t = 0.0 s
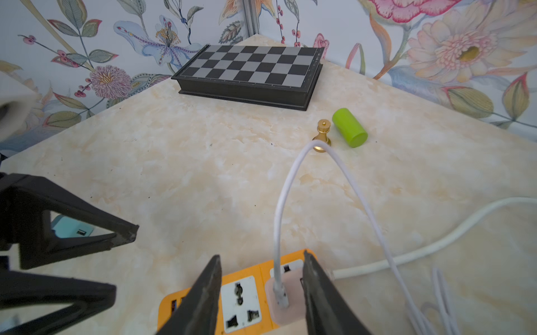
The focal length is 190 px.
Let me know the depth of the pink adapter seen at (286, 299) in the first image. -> 13 cm.
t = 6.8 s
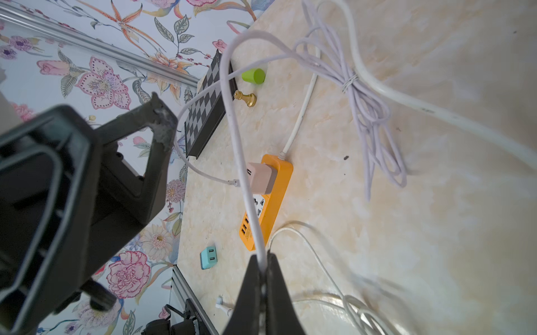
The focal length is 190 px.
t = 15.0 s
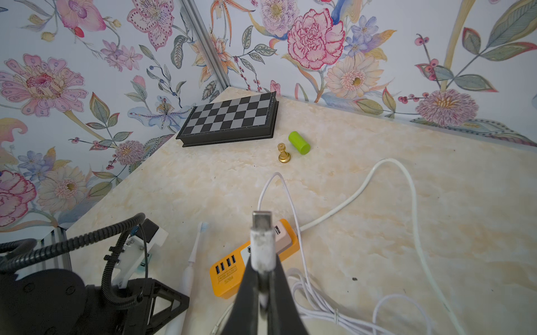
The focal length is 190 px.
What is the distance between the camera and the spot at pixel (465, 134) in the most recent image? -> 38 cm.
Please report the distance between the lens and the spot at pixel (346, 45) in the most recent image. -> 42 cm.
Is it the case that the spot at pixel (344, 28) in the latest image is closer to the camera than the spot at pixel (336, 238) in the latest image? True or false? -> False.
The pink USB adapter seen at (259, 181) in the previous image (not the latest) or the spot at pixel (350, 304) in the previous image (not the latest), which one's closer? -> The spot at pixel (350, 304) in the previous image (not the latest).
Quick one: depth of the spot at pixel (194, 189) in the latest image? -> 50 cm.
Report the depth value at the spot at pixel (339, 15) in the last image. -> 39 cm.
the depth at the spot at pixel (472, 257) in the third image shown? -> 26 cm.
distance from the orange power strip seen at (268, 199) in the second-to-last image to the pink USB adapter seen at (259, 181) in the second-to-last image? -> 4 cm.
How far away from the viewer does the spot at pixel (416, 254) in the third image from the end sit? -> 20 cm.
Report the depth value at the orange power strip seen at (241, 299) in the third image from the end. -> 17 cm.
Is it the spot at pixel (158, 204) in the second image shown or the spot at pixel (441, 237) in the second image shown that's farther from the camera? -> The spot at pixel (441, 237) in the second image shown.
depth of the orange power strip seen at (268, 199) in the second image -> 30 cm.
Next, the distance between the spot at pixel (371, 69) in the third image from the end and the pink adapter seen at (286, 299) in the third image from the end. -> 45 cm.
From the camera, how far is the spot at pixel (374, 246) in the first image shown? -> 21 cm.
